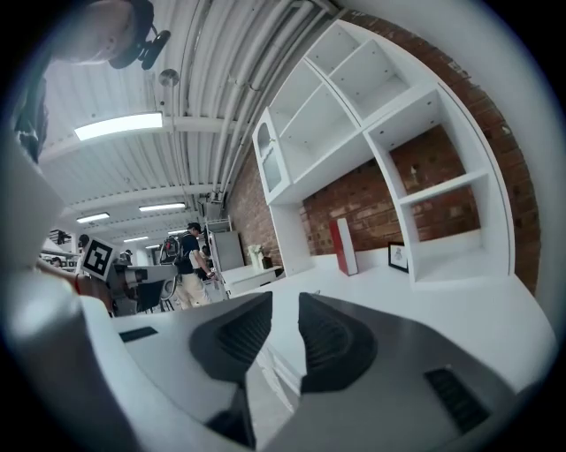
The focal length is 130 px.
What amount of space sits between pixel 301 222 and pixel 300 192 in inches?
10.54

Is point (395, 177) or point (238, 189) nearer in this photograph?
point (395, 177)

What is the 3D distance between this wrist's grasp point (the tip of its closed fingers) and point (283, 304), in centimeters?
44.0

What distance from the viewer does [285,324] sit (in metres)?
0.334

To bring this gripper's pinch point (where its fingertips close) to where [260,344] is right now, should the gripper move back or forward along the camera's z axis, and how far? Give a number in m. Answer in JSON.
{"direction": "back", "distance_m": 0.021}

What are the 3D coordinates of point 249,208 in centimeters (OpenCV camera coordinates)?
(-58.6, -30.0, 214.9)

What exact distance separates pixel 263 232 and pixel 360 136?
1580 millimetres

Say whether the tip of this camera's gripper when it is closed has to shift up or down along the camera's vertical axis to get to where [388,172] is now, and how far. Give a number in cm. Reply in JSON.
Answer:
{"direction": "up", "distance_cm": 21.6}

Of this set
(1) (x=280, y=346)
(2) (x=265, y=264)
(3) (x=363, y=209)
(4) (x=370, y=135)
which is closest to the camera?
(1) (x=280, y=346)

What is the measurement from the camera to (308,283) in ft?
2.084

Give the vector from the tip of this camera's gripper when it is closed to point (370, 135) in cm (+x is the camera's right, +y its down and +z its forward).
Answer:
(28.7, -35.3, 23.3)

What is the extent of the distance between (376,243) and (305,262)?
0.499m

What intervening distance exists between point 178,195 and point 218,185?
1.442m

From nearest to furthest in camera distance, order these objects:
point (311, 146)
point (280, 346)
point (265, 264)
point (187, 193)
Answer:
point (280, 346) → point (311, 146) → point (265, 264) → point (187, 193)

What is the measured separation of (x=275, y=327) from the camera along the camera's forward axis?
0.328 meters

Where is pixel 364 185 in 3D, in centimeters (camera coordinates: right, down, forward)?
(43.9, -22.7, 65.4)

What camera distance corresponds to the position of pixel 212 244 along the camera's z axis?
247.3 cm

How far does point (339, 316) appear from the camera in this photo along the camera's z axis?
63 mm

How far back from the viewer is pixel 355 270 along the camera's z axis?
0.559 meters

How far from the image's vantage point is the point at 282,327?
32.3cm

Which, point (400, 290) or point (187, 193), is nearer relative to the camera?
point (400, 290)

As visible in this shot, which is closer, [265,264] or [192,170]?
[265,264]

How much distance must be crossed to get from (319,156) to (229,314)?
918 millimetres

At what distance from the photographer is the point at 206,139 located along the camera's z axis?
182.8 cm

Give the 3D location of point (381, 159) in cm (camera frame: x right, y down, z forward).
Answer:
(28.7, -20.1, 32.0)

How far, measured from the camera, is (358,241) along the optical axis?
28.74 inches

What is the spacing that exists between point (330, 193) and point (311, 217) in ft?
0.820
